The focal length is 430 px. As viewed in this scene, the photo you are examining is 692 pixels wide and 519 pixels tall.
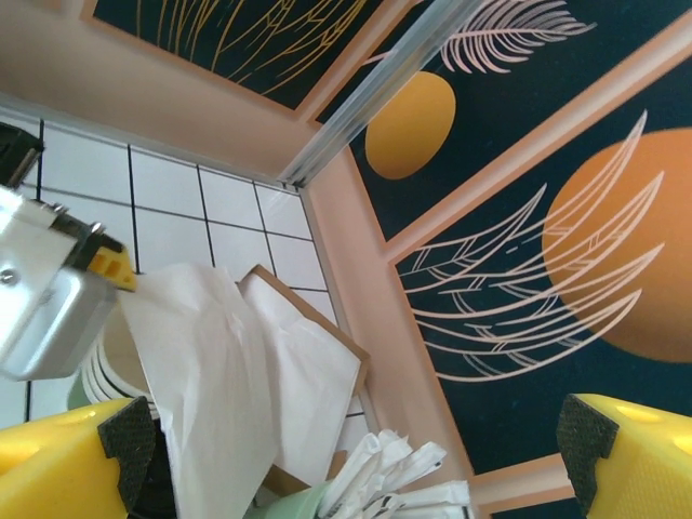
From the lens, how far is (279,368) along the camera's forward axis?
50.7cm

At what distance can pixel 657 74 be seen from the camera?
0.441 m

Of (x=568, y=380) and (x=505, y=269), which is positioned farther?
(x=505, y=269)

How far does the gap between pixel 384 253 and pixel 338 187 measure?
0.570 ft

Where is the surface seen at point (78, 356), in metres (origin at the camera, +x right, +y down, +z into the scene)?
(-0.110, 0.038, 0.173)

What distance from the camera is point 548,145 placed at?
514 millimetres

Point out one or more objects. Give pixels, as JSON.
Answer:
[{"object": "pale green cup", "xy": [297, 503]}]

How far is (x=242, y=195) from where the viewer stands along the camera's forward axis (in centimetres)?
69.1

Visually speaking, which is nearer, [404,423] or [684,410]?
[684,410]

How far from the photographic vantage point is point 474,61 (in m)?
0.605

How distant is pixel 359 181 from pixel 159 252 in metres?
0.357

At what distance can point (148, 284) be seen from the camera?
293 mm

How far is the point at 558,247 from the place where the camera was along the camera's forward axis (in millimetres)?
492

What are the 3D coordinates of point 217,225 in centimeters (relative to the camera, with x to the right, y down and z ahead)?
(-18.6, -5.6, 62.0)

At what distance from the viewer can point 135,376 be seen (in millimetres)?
289

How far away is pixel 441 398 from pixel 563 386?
161 mm

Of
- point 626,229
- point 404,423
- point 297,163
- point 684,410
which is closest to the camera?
point 684,410

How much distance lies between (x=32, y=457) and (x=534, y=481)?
534mm
